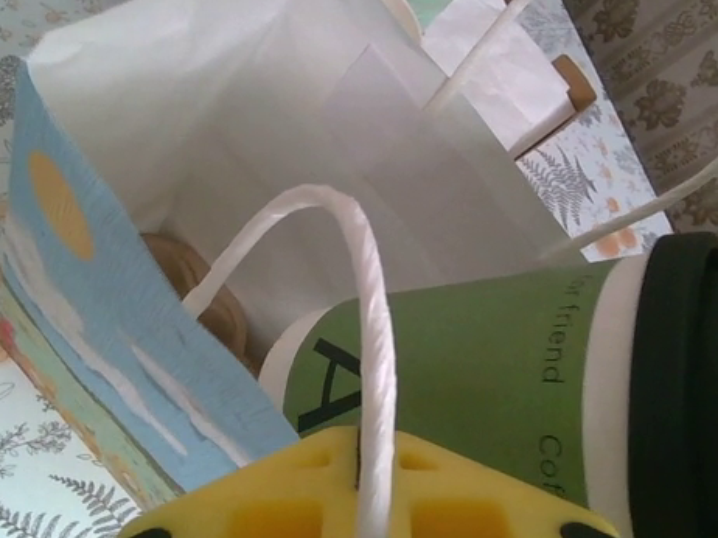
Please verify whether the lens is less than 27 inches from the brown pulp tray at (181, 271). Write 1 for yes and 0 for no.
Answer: 1
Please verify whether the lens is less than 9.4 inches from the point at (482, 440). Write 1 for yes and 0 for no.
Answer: 1
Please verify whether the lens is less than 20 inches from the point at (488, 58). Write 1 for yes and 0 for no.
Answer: 0
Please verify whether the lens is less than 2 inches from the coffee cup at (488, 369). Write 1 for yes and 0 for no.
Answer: 0
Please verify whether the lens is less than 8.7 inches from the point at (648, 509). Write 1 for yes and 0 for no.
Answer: 1
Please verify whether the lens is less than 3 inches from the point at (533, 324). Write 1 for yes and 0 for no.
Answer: 0
